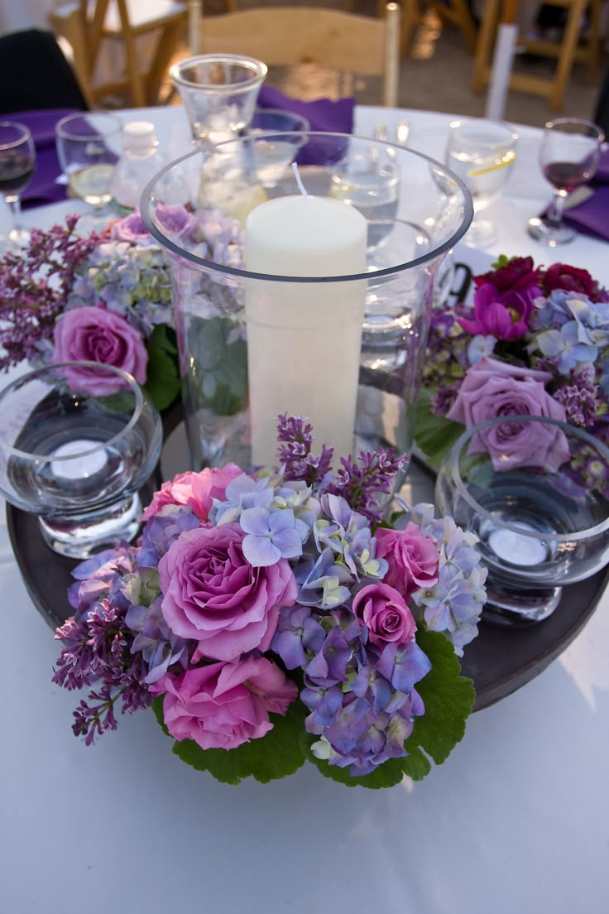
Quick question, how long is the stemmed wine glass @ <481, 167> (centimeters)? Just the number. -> 13.2
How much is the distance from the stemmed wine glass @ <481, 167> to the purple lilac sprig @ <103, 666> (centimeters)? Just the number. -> 68.3
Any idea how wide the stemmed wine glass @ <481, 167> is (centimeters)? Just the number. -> 6.8
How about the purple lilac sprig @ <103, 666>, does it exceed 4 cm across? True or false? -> True.
